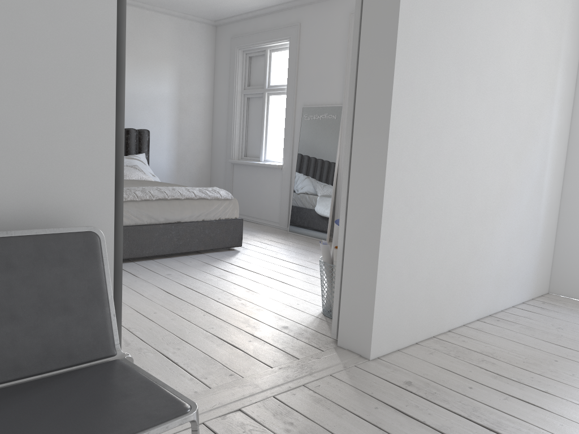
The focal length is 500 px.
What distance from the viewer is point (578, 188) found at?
12.7 feet

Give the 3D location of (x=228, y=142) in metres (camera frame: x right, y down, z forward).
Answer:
(-0.88, -1.05, 7.22)

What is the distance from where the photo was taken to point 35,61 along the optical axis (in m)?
1.34

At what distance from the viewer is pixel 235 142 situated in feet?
23.4

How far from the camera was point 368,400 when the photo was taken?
7.00 feet

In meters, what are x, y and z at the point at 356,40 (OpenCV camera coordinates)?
(0.34, -0.88, 2.52)

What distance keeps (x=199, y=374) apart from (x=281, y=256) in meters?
2.57

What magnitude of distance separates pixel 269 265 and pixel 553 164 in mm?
2417

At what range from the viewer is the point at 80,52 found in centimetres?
141

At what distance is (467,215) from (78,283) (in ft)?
7.68

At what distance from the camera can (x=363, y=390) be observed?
7.27ft

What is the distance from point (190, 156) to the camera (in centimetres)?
737

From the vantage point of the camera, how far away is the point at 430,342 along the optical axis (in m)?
2.83

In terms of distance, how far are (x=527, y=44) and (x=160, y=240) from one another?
318 cm

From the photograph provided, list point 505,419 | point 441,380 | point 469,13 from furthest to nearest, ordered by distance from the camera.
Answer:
point 469,13 > point 441,380 > point 505,419

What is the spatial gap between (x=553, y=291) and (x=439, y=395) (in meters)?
2.36

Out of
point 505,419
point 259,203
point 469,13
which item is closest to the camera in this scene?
point 505,419

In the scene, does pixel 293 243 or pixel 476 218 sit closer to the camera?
pixel 476 218

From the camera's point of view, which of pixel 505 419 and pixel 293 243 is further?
pixel 293 243

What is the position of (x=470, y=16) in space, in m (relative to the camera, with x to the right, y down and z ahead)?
(0.98, -1.08, 2.72)

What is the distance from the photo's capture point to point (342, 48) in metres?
5.57

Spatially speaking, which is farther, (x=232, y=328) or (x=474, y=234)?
(x=474, y=234)

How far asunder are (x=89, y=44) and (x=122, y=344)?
64.7 inches
